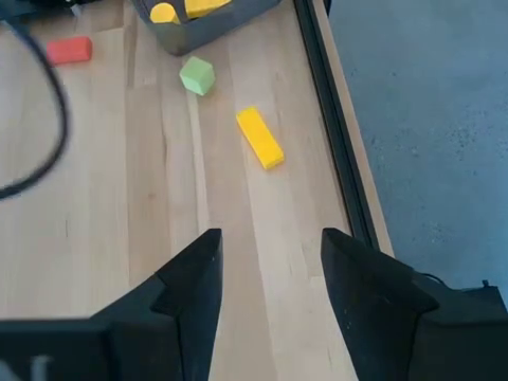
> For the small light green block at x=197, y=74 to end up at the red block at x=68, y=51, does it shift right or left?
left
> Based on the photo, is the small light green block at x=197, y=74 too wide to grip with fingers that open to 9.7 centimetres? True or false?
false
> Moving the red block at x=68, y=51 horizontally to reach the yellow block at x=254, y=127: right or left?
right
> To be placed on the yellow block at x=254, y=127, does the red block at x=68, y=51 have to go down or up in the frame?
down
